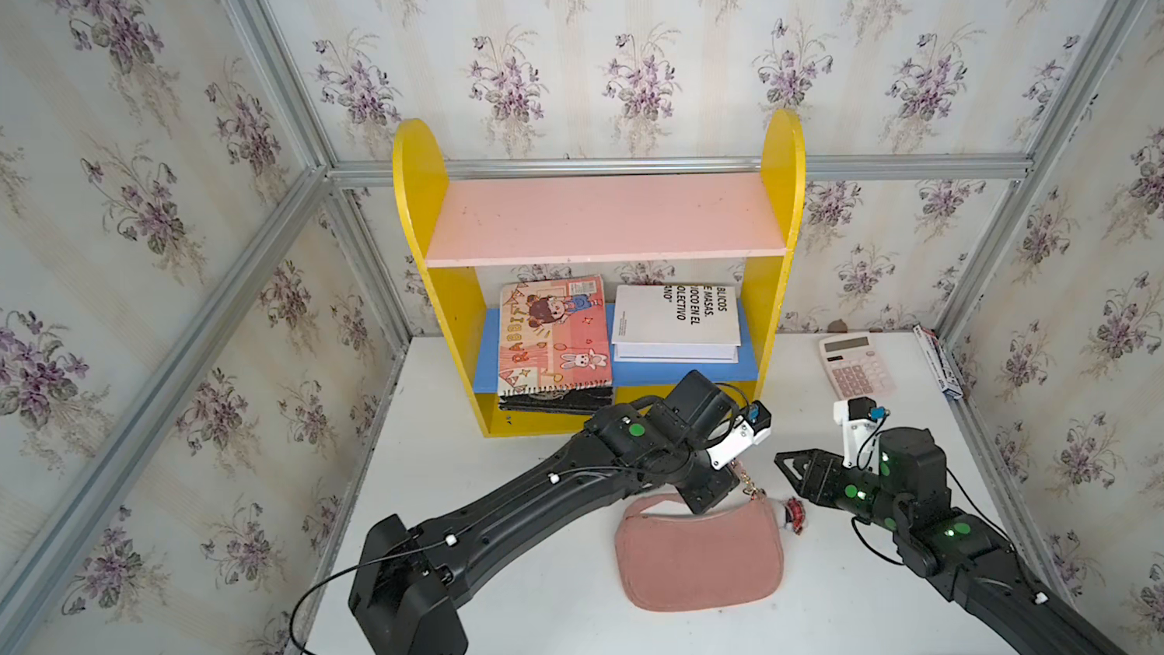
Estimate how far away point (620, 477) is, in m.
0.519
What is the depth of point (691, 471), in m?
0.641
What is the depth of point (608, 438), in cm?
54.7
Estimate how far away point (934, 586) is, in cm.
59.2
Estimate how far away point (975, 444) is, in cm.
107.7
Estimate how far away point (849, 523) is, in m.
0.710
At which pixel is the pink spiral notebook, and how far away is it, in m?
(554, 337), 1.021 m
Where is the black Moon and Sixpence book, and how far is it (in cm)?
(535, 401), 108.2 cm
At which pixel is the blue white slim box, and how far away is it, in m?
(938, 355), 1.200 m
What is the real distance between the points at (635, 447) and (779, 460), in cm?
31.3
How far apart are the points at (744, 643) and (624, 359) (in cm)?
48.8
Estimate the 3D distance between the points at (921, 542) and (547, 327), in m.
0.702
